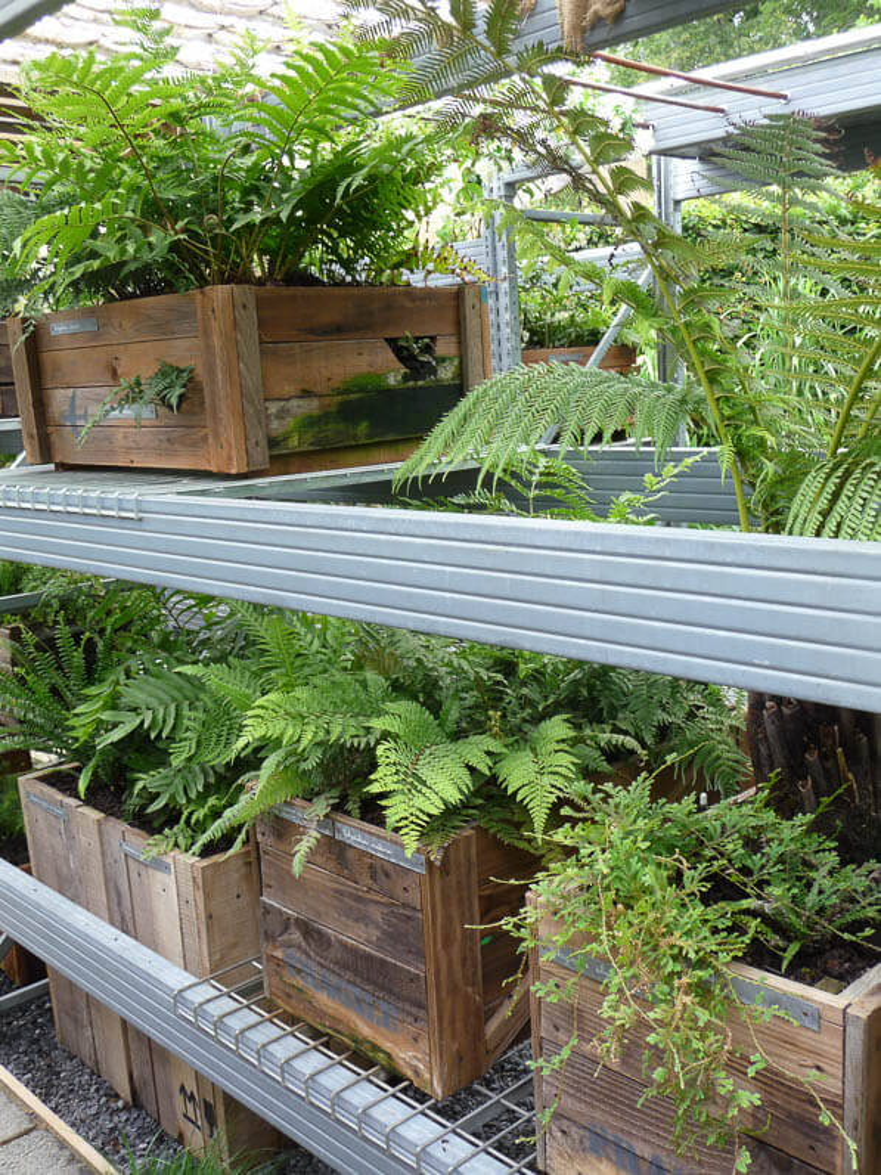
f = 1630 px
What's the z-distance of the surface at <275, 341> from the camera?
A) 2.35 m B) 4.66 m C) 9.24 m
A
Judging from the image, how far is the weathered wood plank at <64, 881> from the wooden post at <455, 966>?
A) 1.01 m B) 0.10 m C) 0.47 m D) 0.22 m
A
Which one's nearer, the weathered wood plank at <64, 881> or the wooden crate at <251, 374>?
A) the wooden crate B) the weathered wood plank
A
From the camera, how far is the surface at <753, 70>?
A) 0.34 m B) 0.75 m C) 1.64 m D) 3.60 m
D
how far between the wire mesh shelf at <369, 1088> and the wooden crate at <251, 374>
A) 2.01 m B) 1.00 m C) 4.04 m
B
How far does the wire mesh shelf at <369, 1088> lie from the point of view of this shot?
A) 2.21 m B) 5.38 m C) 1.41 m D) 3.45 m
A
From this vantage point, how far off is the wooden post at <455, 966>?
A) 3.59 m B) 2.18 m C) 5.91 m
B
